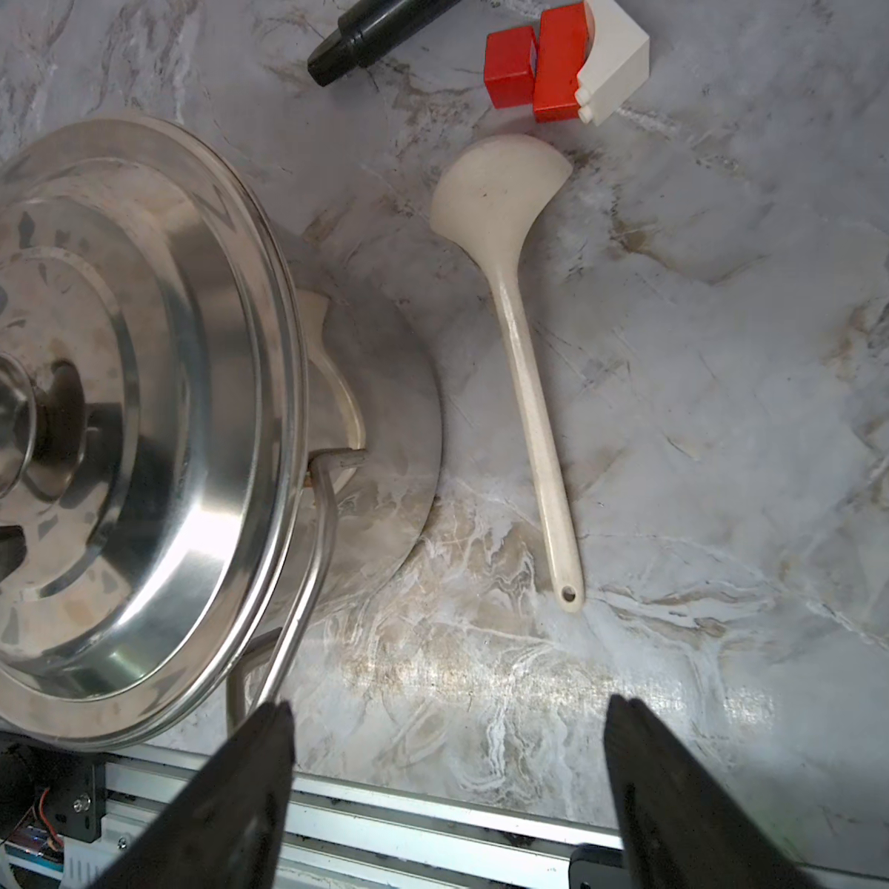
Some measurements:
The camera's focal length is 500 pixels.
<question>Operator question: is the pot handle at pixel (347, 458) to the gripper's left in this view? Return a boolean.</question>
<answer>true</answer>
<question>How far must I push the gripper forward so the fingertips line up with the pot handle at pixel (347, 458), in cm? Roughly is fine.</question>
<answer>~13cm</answer>
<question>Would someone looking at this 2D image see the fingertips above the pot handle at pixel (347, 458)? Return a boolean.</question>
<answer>false</answer>
